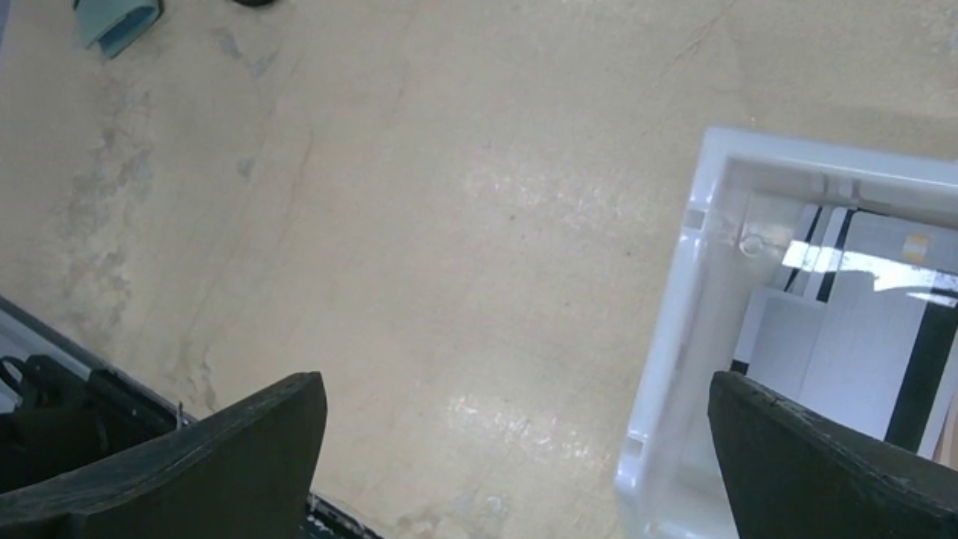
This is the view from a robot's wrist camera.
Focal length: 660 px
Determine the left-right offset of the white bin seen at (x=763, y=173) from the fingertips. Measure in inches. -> right: 3.7 inches
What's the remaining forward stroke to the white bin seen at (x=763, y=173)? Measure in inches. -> 4.6 inches
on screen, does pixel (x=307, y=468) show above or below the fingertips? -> below
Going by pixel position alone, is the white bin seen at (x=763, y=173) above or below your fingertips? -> above
